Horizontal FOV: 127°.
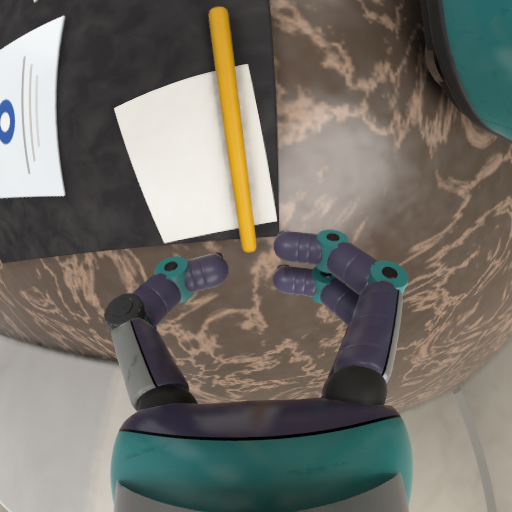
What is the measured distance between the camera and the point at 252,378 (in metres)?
0.680

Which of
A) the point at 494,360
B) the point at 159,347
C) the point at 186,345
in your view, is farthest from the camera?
the point at 494,360

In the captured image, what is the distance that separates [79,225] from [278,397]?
0.895 m

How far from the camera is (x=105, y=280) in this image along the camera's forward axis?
410mm

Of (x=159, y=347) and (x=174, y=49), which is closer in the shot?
(x=159, y=347)

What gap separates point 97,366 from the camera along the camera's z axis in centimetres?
57.9

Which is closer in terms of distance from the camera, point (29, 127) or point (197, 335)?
point (29, 127)

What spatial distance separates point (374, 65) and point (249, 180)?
24.6 cm

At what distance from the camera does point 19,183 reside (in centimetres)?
24.5

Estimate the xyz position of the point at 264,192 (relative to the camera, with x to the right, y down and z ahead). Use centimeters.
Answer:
(1.2, -8.6, 30.5)

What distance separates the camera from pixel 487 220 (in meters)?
0.349

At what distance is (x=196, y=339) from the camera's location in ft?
1.744

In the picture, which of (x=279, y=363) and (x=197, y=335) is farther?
(x=279, y=363)

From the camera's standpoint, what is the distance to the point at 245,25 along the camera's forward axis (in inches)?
6.78

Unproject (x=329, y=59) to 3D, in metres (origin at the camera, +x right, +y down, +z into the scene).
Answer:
(0.093, -0.250, 0.207)

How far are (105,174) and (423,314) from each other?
809 millimetres

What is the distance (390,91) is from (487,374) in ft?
8.270

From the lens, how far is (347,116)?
25.4 centimetres

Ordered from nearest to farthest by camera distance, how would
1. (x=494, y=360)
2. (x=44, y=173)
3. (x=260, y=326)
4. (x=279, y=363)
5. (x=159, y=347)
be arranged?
1. (x=159, y=347)
2. (x=44, y=173)
3. (x=260, y=326)
4. (x=279, y=363)
5. (x=494, y=360)

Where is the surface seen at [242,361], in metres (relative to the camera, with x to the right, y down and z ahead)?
(-0.038, 0.298, 0.604)

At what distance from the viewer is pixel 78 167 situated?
0.259m

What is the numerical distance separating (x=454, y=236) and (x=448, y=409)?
2.393m

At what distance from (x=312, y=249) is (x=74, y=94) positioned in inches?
14.55
